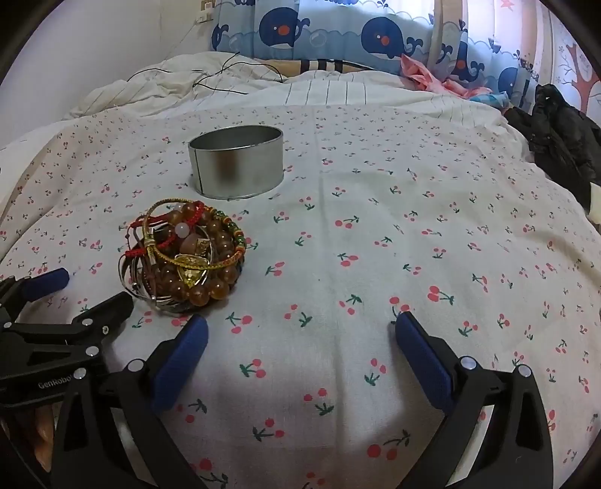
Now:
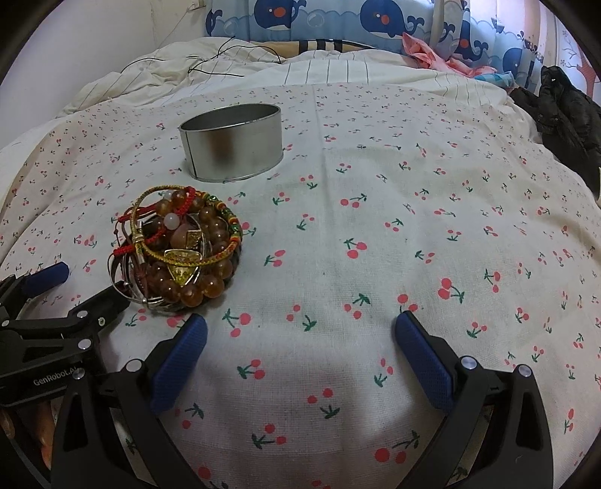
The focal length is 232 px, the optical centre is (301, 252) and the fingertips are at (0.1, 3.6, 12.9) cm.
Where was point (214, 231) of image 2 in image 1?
[220, 242]
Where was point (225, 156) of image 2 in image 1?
[231, 176]
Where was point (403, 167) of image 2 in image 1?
[393, 192]
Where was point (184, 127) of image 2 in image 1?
[193, 145]
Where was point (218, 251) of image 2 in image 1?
[225, 258]
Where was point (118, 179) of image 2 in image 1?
[125, 189]
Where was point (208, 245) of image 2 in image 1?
[215, 254]
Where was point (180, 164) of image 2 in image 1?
[186, 179]
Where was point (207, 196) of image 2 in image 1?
[214, 211]
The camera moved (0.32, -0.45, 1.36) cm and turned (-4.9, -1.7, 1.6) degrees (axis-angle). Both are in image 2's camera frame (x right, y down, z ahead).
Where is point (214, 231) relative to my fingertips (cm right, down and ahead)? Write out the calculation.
Match in image 1: (220, 242)
Lens distortion: small
With the camera's turn undone = (220, 242) rotated by (4.9, 1.7, -1.6) degrees = (227, 224)
Parallax in x = 227 - 214 = 13 px
Pixels from centre = 227 - 301 = -74 px
Depth = (focal length * move right - pixels from centre * move ahead) / parallax = (232 * 0.32 - (-74) * 1.36) / 13 = (74.24 - (-100.64)) / 13 = 174.88 / 13 = 13.5 cm
Right of the camera: about -5.4 cm
Down from the camera: about -1.3 cm
Offset = (right, down, depth) - fingertips = (-5.4, -1.3, 13.5) - (0.1, 3.6, 12.9) = (-5.5, -4.9, 0.6) cm
Between the fingers? no
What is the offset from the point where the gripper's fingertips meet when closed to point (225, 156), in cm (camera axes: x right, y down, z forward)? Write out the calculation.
Match in image 1: (231, 176)
Lens distortion: too large to triangulate
Estimated depth: about 17.4 cm
Right of the camera: about -6.3 cm
Down from the camera: about -8.0 cm
Offset = (right, down, depth) - fingertips = (-6.3, -8.0, 17.4) - (0.1, 3.6, 12.9) = (-6.4, -11.6, 4.5) cm
Between the fingers? no
